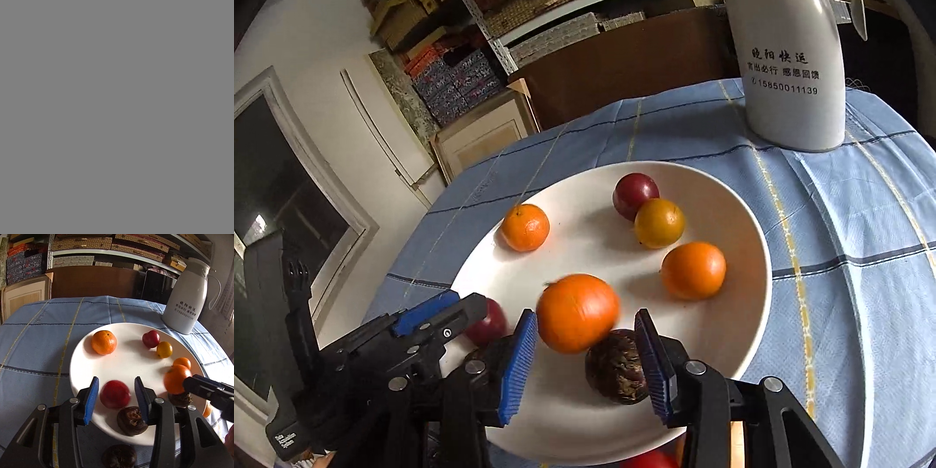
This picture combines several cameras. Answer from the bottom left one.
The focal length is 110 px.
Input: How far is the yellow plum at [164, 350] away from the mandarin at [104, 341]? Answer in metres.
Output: 0.123 m
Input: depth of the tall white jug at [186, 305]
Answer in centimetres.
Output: 29.5 cm
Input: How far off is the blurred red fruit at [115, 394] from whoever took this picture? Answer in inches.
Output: 4.9 in
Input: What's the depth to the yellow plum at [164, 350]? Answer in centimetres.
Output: 21.4 cm
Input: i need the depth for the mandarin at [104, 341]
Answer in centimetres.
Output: 18.5 cm
